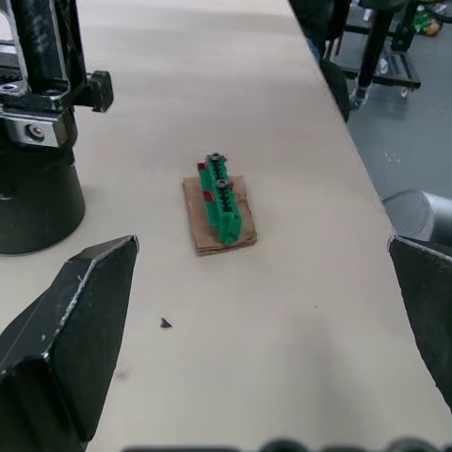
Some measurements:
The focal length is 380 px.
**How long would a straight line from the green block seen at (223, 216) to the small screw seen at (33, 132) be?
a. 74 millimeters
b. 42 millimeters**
a

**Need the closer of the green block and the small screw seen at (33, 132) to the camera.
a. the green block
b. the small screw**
b

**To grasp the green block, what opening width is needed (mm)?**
13 millimeters

